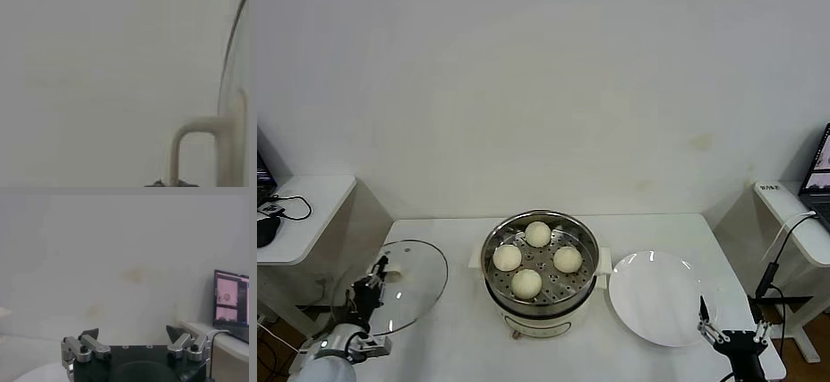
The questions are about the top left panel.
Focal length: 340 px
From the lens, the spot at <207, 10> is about 0.51m away.
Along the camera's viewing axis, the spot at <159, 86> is 0.52m out.
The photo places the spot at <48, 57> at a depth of 0.53m.
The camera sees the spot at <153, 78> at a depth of 0.52m.
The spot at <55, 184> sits 0.54m from the camera.
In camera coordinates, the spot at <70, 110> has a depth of 0.53m.
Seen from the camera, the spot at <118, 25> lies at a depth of 0.53m.
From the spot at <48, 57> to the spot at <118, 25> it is 0.12m.
